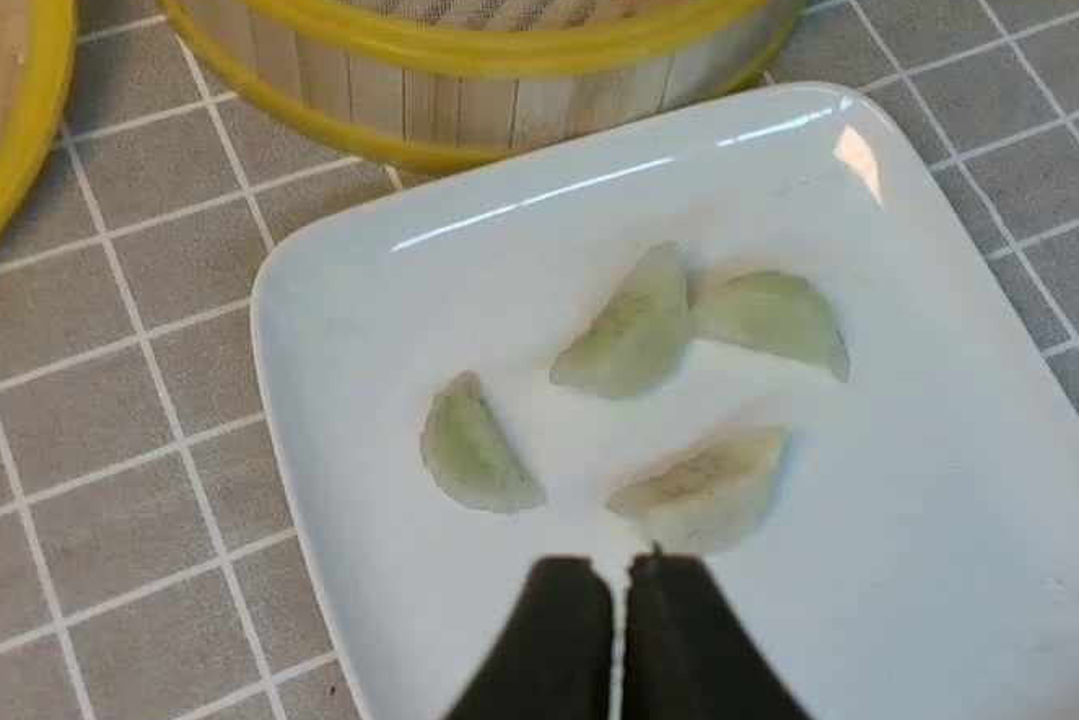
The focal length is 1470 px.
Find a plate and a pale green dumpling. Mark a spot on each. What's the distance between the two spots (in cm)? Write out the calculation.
Plate: at (949, 593), depth: about 44.7 cm
Pale green dumpling: at (472, 463), depth: about 43.5 cm
Difference across the image: about 15.0 cm
Depth difference = 44.7 - 43.5 = 1.2 cm
Distance = sqrt(difference across the image^2 + depth difference^2) = sqrt(15.0^2 + 1.2^2) = 15.0 cm
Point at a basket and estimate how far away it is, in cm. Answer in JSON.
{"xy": [428, 96], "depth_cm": 46.3}
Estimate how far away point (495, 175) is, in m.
0.477
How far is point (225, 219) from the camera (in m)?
0.484
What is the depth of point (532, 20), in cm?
50.1
